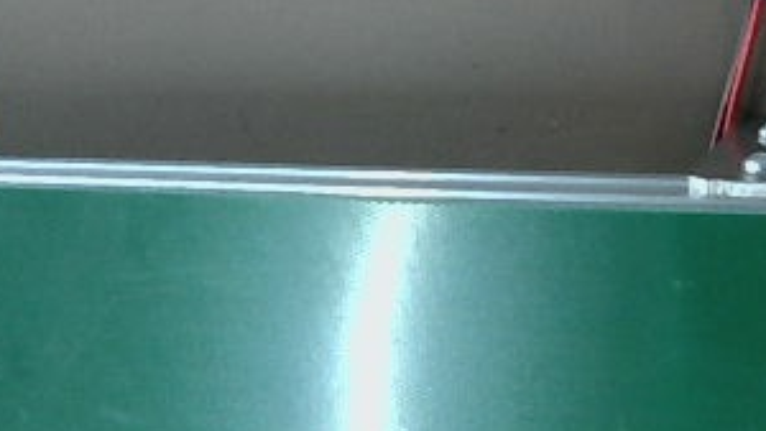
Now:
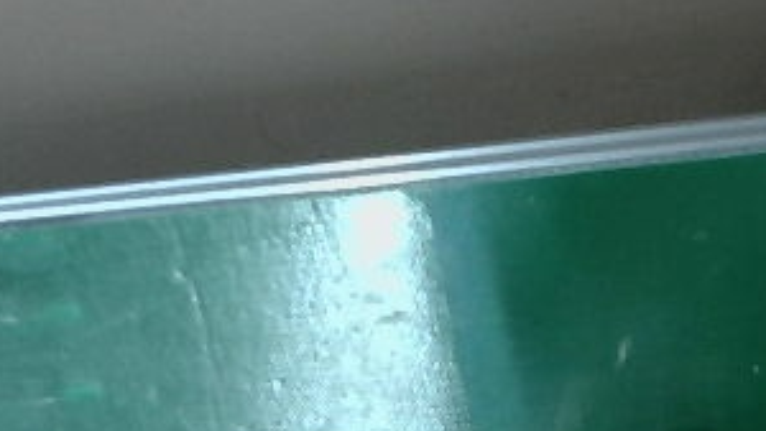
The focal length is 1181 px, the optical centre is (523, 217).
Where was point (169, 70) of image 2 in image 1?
[173, 64]
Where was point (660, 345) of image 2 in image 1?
[532, 357]
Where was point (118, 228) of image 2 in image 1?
[106, 206]
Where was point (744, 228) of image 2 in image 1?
[606, 271]
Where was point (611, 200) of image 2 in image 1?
[504, 235]
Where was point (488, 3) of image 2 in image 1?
[449, 43]
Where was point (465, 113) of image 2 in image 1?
[421, 133]
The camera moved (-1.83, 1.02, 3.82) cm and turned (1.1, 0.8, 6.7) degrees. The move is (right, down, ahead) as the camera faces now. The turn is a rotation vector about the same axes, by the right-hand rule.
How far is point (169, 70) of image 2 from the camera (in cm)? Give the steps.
Same point in image 1: (173, 64)
Lens distortion: small
With the camera's turn undone = (173, 64) rotated by (-1.1, -0.8, -6.7) degrees = (142, 129)
Shift in y = 129 − 70 = 59 px
Pixels from centre = 129 − 217 = -88 px
Depth = (focal length × move down − pixels from centre × move ahead) / shift = (1181 × 1.02 − (-88) × 3.82) / 59 = (1204.62 − (-336.16)) / 59 = 1540.78 / 59 = 26.1 cm
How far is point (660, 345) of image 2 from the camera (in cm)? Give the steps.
Same point in image 1: (532, 357)
Lens distortion: small
With the camera's turn undone = (532, 357) rotated by (-1.1, -0.8, -6.7) degrees = (533, 379)
Shift in x = 533 − 660 = -127 px
Pixels from centre = 533 − 523 = 10 px
Depth = (focal length × move right − pixels from centre × move ahead) / shift = (1181 × (-1.83) − 10 × 3.82) / (-127) = (-2161.23 − 38.2) / (-127) = -2199.43 / (-127) = 17.3 cm
